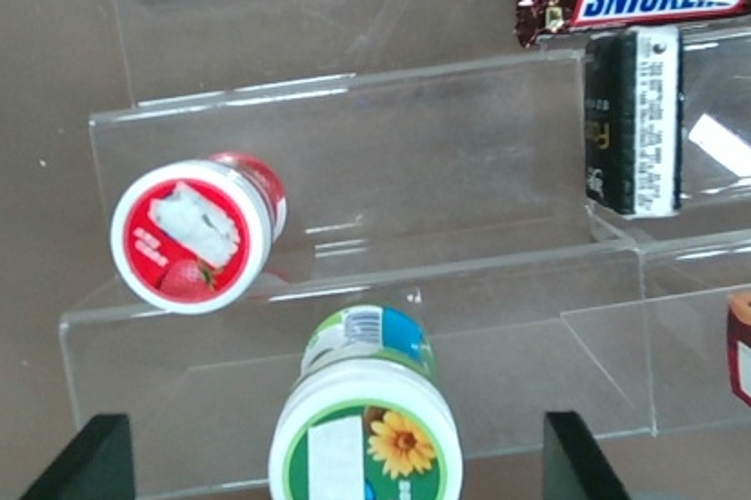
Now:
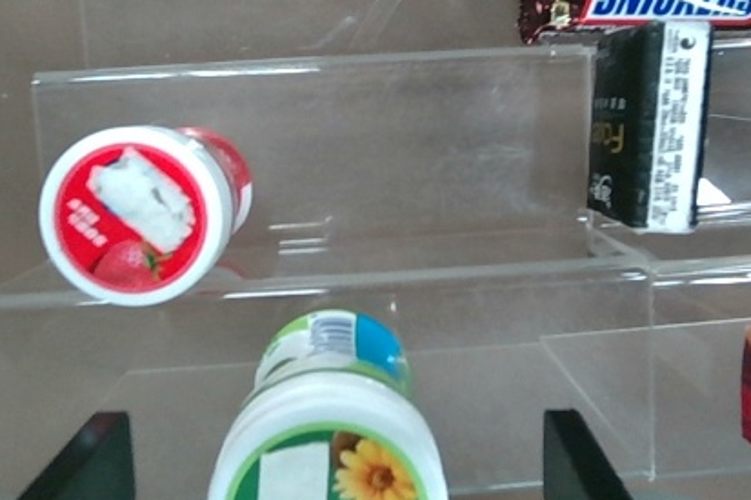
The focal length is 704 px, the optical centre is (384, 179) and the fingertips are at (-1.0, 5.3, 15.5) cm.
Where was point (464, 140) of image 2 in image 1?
[471, 144]
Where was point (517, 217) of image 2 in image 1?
[524, 208]
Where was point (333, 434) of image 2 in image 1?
[364, 409]
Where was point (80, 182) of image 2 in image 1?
[143, 214]
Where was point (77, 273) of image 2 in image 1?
[145, 289]
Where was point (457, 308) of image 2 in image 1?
[470, 296]
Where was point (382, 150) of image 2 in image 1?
[399, 158]
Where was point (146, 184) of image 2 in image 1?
[197, 212]
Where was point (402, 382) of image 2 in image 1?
[425, 364]
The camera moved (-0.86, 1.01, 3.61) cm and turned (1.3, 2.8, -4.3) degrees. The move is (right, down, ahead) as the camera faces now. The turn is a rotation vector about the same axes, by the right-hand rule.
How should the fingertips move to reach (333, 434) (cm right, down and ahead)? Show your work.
In image 1: (364, 409)
Lens distortion: small
Without the rotation = (364, 409) rotated by (-1.3, -2.8, 4.3) degrees = (311, 424)
Shift in x = 311 - 333 = -22 px
Pixels from centre = 311 - 384 = -73 px
Depth = (focal length × move right - pixels from centre × move ahead) / shift = (704 × (-0.86) - (-73) × 3.61) / (-22) = (-605.44 - (-263.53)) / (-22) = -341.91 / (-22) = 15.5 cm
Right of the camera = (x - centre x) × depth / focal length = (333 - 384) × 15.5 / 704 = -1.1 cm
Down from the camera = (y - centre y) × depth / focal length = (434 - 179) × 15.5 / 704 = 5.6 cm
From the fingertips = (right, down, depth) - fingertips = (-1.1, 5.6, 15.5) - (-1.0, 5.3, 15.5) = (-0.1, 0.3, 0.0) cm
Between the fingers? yes
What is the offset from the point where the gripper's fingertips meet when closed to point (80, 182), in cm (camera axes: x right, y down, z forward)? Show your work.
In image 1: (143, 214)
Lens distortion: small
Without the rotation = (143, 214) rotated by (-1.3, -2.8, 4.3) degrees = (101, 211)
Shift in y = 211 - 182 = 29 px
Pixels from centre = 211 - 179 = 32 px
Depth = (focal length × move down - pixels from centre × move ahead) / shift = (704 × 1.01 - 32 × 3.61) / 29 = (711.04 - 115.52) / 29 = 595.52 / 29 = 20.5 cm
Right of the camera = (x - centre x) × depth / focal length = (80 - 384) × 20.5 / 704 = -8.9 cm
Down from the camera = (y - centre y) × depth / focal length = (182 - 179) × 20.5 / 704 = 0.1 cm
From the fingertips = (right, down, depth) - fingertips = (-8.9, 0.1, 20.5) - (-1.0, 5.3, 15.5) = (-7.9, -5.2, 5.0) cm
Between the fingers? no
